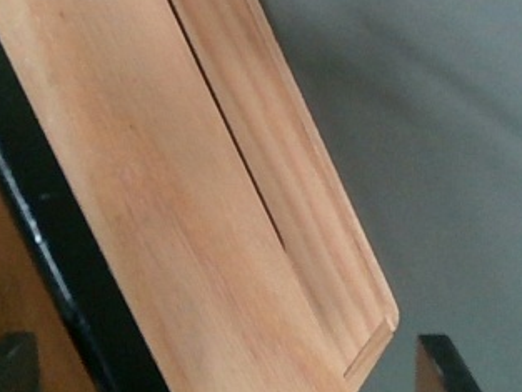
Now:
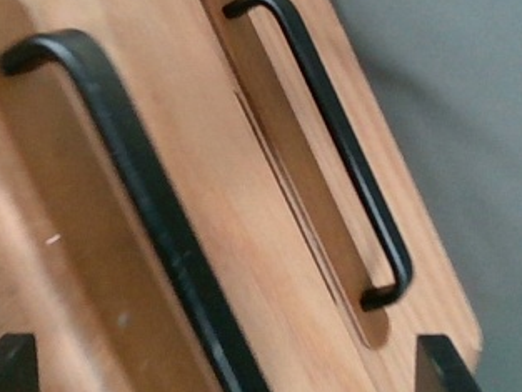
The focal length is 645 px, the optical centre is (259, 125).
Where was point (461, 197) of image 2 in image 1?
[379, 174]
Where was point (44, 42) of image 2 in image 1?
moved
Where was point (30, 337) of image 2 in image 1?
on the gripper
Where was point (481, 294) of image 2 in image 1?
[402, 273]
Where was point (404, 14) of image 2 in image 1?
out of view
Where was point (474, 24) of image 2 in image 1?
out of view
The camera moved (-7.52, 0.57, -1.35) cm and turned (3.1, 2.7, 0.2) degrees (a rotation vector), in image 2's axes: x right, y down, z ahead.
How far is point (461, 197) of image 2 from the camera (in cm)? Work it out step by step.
Same point in image 1: (379, 174)
Lens distortion: small
With the camera's turn undone = (379, 174) rotated by (-3.1, -2.7, -0.2) degrees = (349, 208)
Parallax in x = 349 - 461 = -112 px
Pixels from centre = 349 - 259 = 90 px
Depth = (focal length * move right - pixels from centre * move ahead) / parallax = (645 * (-7.52) - 90 * (-1.35)) / (-112) = (-4850.4 - (-121.5)) / (-112) = -4728.9 / (-112) = 42.2 cm
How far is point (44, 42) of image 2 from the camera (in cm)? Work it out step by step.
Same point in image 1: it moved, so can't triangulate
Depth: about 18.3 cm
